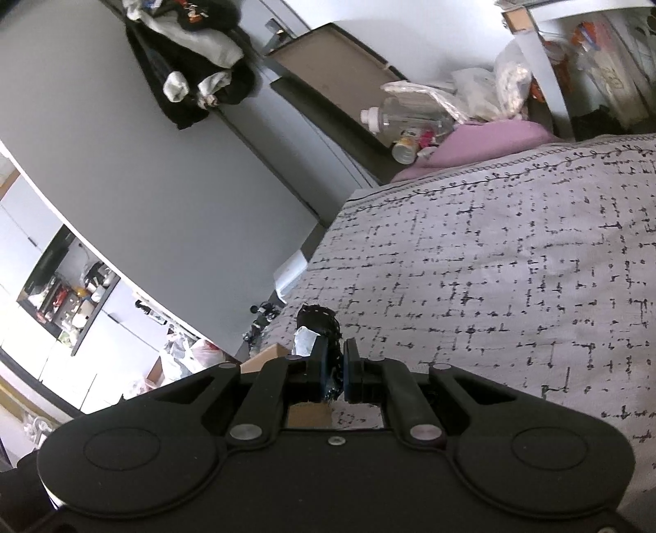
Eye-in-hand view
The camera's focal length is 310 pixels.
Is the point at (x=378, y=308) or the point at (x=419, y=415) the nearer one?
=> The point at (x=419, y=415).
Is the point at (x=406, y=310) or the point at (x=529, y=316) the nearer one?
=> The point at (x=529, y=316).
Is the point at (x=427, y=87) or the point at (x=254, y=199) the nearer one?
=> The point at (x=427, y=87).
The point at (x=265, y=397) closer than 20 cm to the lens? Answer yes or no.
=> Yes.
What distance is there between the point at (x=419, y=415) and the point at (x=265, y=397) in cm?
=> 3.8 cm.
